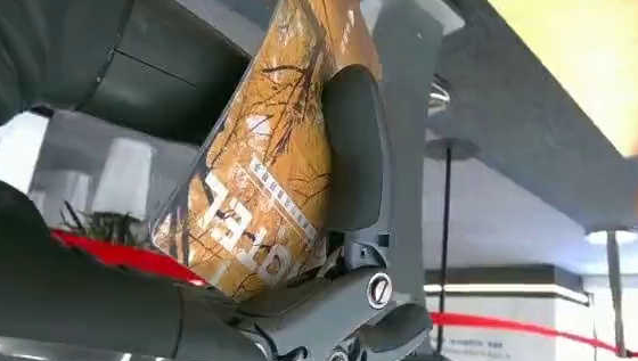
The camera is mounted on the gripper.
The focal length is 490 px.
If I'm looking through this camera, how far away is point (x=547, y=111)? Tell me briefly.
Depth: 2.01 metres.
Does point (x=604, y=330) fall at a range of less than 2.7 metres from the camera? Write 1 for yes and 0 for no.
0
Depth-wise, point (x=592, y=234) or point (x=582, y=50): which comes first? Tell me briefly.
Point (x=582, y=50).
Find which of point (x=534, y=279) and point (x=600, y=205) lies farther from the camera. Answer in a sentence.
Point (x=534, y=279) lies farther out.
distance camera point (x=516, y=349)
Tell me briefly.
Roughly 5.09 metres from the viewpoint.
